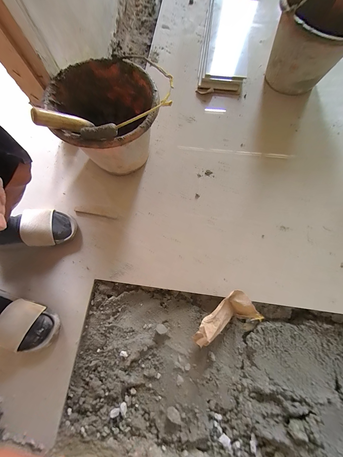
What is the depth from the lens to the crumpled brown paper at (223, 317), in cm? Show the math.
Edge pixels: (193, 340), (257, 310)
True size across the view ≈ 17.7 cm
Size in pixels = √((257 − 193)² + (340 − 310)²) = 71 px
Focal length ≈ 180 px
Depth = focal length × true size ÷ size in pixels = 180 × 17.7 ÷ 71 = 44.9 cm
